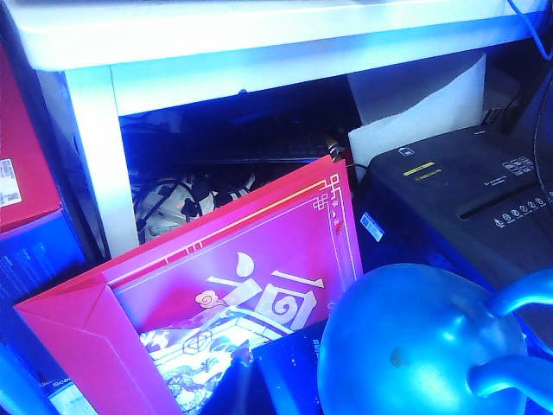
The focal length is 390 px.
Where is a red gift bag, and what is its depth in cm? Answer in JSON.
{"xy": [234, 268], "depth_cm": 49.5}
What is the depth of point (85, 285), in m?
0.405
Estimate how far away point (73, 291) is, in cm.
39.8
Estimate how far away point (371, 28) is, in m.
0.464
